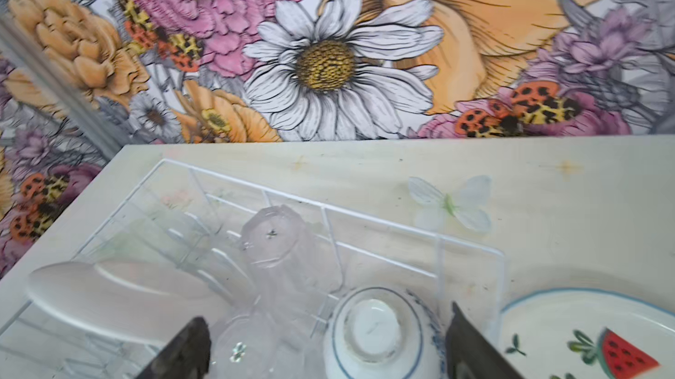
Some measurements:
the watermelon-print white plate near (608, 356) horizontal side vs hand: right
the watermelon-print white plate near (608, 356) vert. offset from the tool axis, wrist cam: down: 159 mm
forward TCP travel left to the watermelon-print white plate near (608, 356): 92 mm
